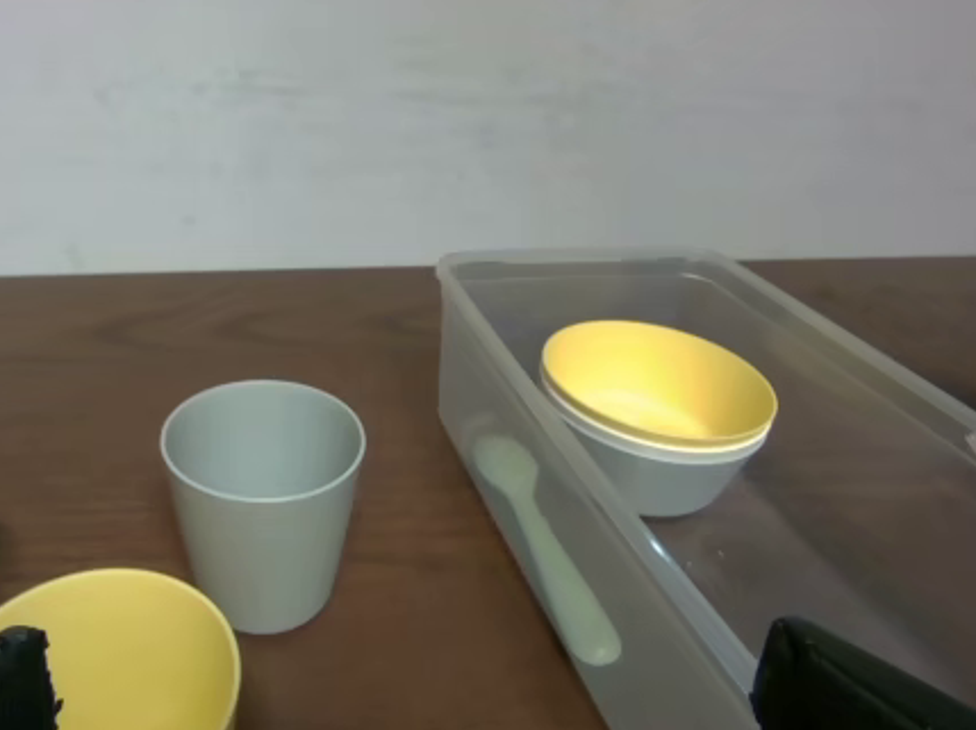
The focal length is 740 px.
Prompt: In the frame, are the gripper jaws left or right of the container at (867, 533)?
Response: left

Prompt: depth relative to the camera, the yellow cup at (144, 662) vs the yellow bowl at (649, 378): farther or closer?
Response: closer

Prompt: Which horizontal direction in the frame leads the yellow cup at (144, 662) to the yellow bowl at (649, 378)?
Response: right

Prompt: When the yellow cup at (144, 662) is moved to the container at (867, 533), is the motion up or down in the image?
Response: up

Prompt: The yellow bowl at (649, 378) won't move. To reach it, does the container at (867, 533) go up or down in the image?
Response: up

